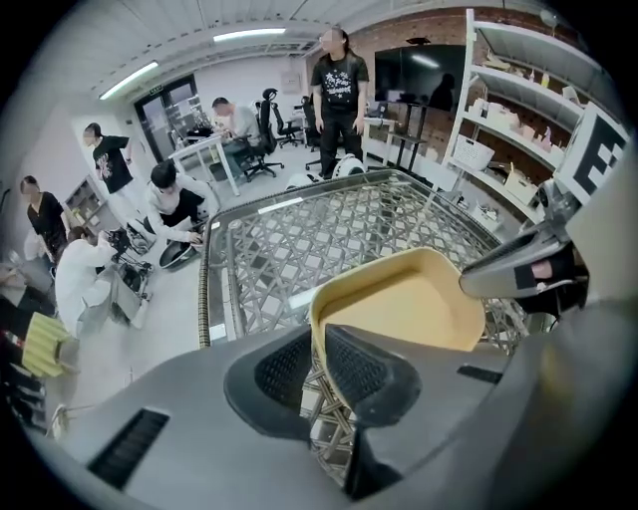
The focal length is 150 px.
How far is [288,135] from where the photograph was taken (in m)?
3.28

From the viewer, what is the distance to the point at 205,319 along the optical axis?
0.17 meters

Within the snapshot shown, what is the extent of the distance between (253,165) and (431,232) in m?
2.65

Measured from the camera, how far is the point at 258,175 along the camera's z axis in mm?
2083

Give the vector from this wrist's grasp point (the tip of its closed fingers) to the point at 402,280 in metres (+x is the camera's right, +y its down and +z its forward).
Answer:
(0.084, -0.023, 0.037)

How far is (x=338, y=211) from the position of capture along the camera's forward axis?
1.066ft

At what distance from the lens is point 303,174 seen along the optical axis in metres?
1.02

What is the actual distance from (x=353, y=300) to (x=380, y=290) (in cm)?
3.1

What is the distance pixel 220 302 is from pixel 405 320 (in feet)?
0.81

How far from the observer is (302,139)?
11.010 ft

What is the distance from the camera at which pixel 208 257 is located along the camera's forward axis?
9.62 inches

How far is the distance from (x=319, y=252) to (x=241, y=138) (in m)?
2.10

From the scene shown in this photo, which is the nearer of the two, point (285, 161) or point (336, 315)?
point (336, 315)

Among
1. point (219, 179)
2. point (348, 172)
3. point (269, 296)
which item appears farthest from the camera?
point (219, 179)

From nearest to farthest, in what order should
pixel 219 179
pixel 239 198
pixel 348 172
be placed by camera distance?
pixel 348 172
pixel 239 198
pixel 219 179

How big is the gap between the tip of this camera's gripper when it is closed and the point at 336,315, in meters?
0.03

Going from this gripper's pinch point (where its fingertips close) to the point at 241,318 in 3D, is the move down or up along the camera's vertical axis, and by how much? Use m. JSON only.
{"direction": "down", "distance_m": 0.039}

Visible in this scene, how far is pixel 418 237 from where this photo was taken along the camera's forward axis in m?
0.27

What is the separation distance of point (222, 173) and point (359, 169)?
7.113ft

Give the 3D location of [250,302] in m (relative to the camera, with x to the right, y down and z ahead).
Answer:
(-0.096, 0.073, 0.201)

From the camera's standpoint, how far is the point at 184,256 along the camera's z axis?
3.190 ft

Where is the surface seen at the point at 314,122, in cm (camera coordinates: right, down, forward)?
(-3.0, -184.1, 172.7)

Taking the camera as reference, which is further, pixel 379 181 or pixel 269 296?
pixel 379 181

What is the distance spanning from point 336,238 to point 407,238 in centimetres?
14.2

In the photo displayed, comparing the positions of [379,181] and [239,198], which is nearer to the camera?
[379,181]

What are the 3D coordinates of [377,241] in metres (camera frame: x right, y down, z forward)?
(0.112, -0.019, 0.266)

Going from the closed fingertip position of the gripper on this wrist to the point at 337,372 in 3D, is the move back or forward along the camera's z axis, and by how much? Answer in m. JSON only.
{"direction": "back", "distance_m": 0.034}
